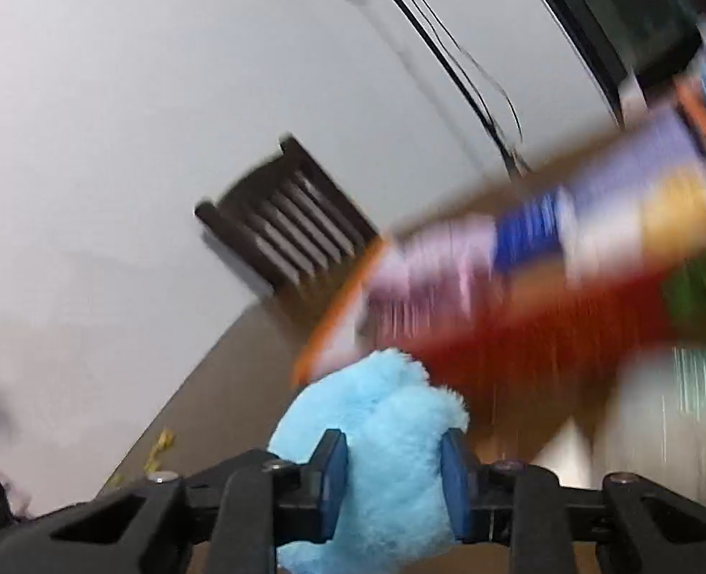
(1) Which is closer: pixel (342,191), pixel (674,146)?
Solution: pixel (674,146)
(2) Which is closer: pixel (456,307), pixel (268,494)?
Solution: pixel (268,494)
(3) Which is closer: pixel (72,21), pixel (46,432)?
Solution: pixel (46,432)
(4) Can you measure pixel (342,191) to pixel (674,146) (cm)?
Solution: 104.7 cm
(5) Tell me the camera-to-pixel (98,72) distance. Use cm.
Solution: 99.7 cm
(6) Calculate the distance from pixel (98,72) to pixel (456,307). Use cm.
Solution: 100.5 cm
